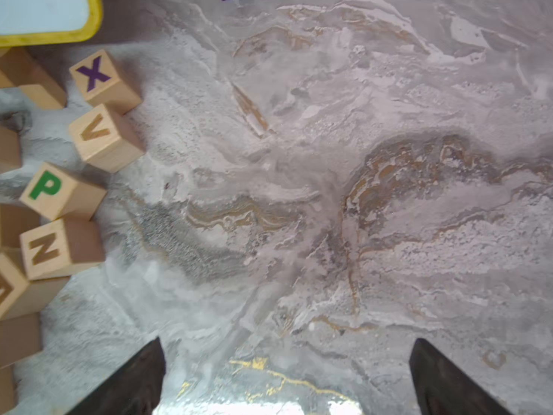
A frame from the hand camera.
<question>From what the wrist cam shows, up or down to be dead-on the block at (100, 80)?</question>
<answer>up</answer>
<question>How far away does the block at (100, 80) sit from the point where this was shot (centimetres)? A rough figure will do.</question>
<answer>approximately 18 cm</answer>
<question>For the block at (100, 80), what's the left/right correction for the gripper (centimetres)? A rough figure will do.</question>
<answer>left 13 cm</answer>
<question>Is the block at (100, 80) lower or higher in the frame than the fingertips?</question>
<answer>higher</answer>
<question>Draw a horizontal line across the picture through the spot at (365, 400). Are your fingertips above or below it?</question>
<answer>above</answer>
